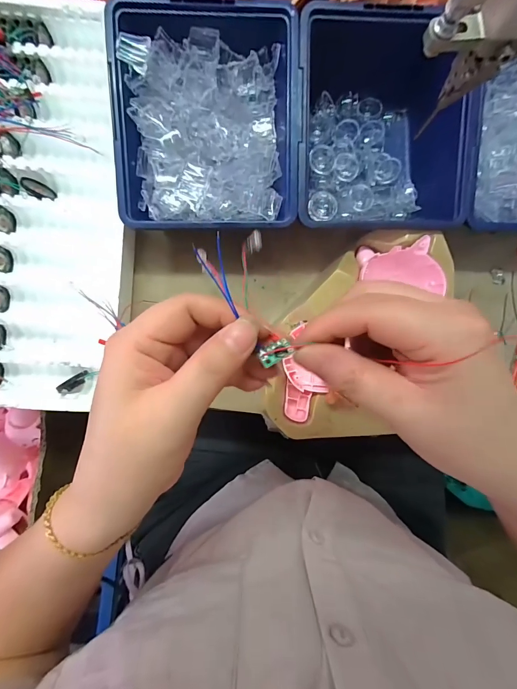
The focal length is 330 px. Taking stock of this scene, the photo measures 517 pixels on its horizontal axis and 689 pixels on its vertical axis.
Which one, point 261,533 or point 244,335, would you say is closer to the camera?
point 244,335

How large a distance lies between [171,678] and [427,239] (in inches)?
13.26

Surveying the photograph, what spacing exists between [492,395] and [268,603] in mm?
168

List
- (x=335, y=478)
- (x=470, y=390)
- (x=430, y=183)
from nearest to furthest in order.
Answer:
(x=470, y=390)
(x=430, y=183)
(x=335, y=478)

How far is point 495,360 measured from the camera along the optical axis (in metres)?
0.132

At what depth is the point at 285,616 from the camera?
0.606 ft

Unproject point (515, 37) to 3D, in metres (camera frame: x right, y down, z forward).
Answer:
(0.114, -0.136, 0.150)

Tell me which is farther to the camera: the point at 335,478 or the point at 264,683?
the point at 335,478

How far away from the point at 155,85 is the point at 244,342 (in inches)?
9.83

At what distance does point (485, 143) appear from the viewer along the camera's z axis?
0.287 meters

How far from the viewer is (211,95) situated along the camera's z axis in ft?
0.907

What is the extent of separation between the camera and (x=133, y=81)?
26.2cm

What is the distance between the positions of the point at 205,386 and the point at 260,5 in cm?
29.9

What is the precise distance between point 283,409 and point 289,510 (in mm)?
81

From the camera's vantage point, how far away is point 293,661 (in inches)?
6.32

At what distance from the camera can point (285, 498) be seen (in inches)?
11.07

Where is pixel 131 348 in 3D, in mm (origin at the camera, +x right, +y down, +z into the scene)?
(-55, 2, 145)

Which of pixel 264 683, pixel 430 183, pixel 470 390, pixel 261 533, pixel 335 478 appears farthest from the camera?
pixel 335 478

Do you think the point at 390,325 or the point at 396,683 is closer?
the point at 390,325

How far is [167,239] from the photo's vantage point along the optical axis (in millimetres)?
324

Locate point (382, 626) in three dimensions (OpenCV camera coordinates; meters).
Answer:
(0.068, 0.155, 0.183)

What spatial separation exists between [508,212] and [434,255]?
3.10 inches

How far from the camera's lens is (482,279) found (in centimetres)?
34.6
